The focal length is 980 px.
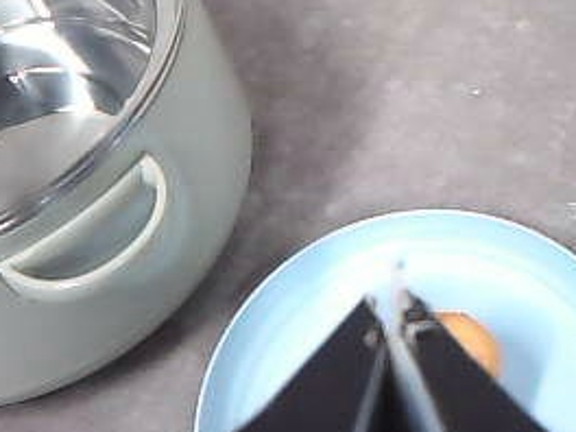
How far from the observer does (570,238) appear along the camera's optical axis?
0.478 meters

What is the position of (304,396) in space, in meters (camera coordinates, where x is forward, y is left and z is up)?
(0.101, -0.002, -0.018)

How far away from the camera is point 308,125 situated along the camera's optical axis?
1.806ft

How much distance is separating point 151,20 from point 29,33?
0.331 feet

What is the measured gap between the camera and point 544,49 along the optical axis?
543 mm

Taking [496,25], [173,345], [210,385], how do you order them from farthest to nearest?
[496,25] → [173,345] → [210,385]

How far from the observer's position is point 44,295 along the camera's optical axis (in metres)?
0.384

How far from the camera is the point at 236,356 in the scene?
18.30 inches

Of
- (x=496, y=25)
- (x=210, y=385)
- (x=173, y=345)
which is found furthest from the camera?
(x=496, y=25)

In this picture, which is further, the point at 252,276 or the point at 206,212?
the point at 252,276

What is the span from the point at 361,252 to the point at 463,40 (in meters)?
0.158

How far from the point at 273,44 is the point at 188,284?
186 mm

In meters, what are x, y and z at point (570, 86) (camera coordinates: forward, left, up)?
(0.526, -0.155, 0.071)

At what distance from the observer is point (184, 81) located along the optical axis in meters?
0.434

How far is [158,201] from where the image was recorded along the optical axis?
1.291 ft

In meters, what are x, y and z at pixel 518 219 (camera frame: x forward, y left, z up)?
(0.489, -0.116, -0.002)

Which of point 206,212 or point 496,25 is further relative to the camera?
point 496,25

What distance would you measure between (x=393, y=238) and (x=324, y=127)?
9.7 centimetres

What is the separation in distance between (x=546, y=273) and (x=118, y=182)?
19.9cm

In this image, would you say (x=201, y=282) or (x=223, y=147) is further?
(x=201, y=282)

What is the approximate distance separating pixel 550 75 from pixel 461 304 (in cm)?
15.0

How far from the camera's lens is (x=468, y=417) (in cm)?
9.5

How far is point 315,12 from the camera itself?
597 millimetres
